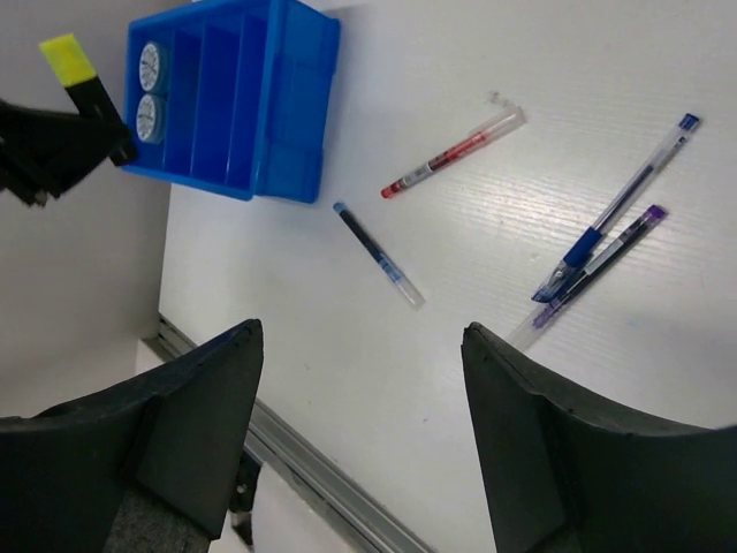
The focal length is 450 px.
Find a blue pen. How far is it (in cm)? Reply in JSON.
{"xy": [577, 258], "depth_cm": 30.7}
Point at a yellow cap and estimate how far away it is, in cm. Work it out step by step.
Location: (67, 60)
Edges: (53, 68), (82, 51)
Span in the image = sqrt((82 - 53)^2 + (68 - 51)^2) = 34 px
Physical span: about 2.6 cm
Depth = focal length * physical span / span in the image = 450 * 2.6 / 34 = 34.4 cm
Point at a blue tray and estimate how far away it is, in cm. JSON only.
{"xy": [251, 63], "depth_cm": 49.0}
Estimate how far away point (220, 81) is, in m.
0.55
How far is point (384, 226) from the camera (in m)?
0.43
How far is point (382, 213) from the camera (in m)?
0.43
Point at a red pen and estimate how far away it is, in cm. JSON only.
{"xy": [510, 118], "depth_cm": 34.2}
